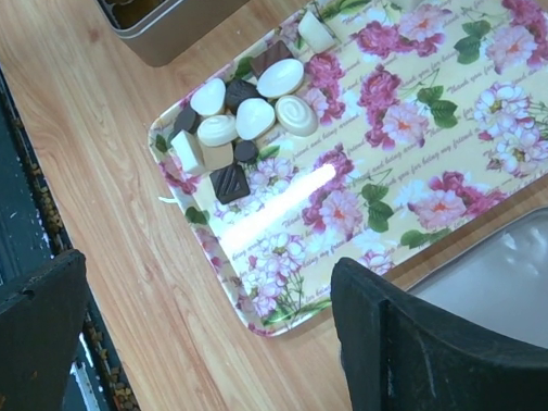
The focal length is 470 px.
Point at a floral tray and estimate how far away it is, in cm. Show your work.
Position in the image: (459, 95)
Endpoints: (193, 230), (543, 12)
Span in pixels = √((543 − 193)² + (230 − 12)²) = 412 px
True span ≈ 29.6 cm
Distance = focal length × true span ÷ span in pixels = 470 × 29.6 ÷ 412 = 33.8 cm
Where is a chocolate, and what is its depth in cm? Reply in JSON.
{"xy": [229, 177], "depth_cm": 37.2}
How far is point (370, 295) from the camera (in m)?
0.11
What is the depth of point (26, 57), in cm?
51.4
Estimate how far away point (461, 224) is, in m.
0.31
